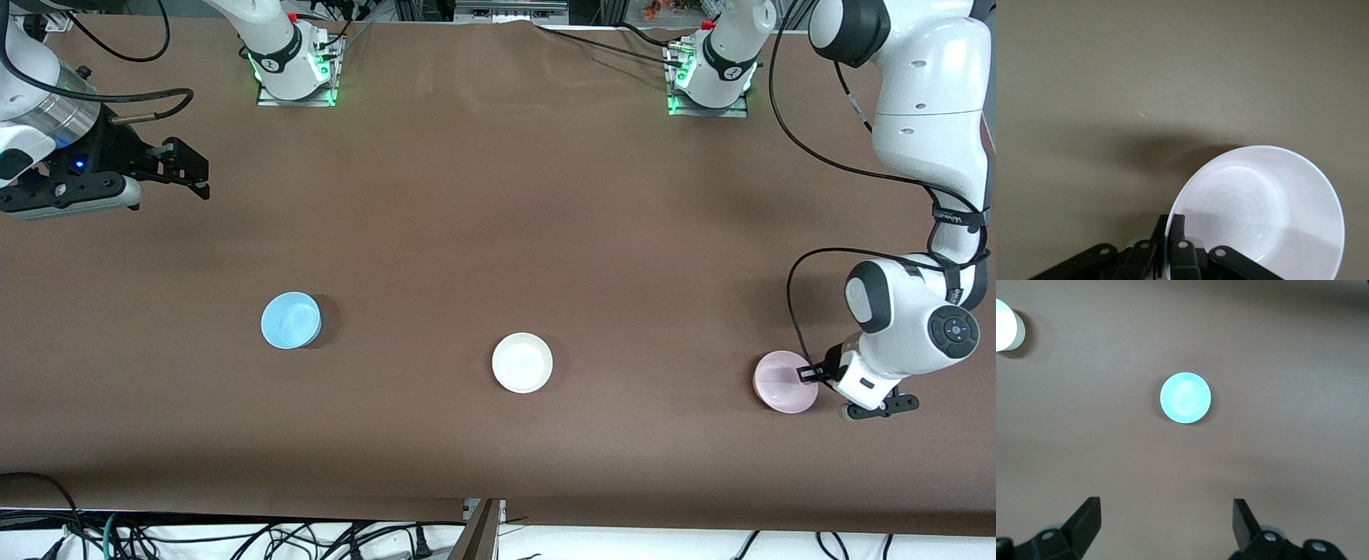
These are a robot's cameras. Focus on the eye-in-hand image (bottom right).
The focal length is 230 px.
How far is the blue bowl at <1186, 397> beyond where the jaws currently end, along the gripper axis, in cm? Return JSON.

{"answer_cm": 42.0}

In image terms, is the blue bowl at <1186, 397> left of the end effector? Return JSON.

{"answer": false}

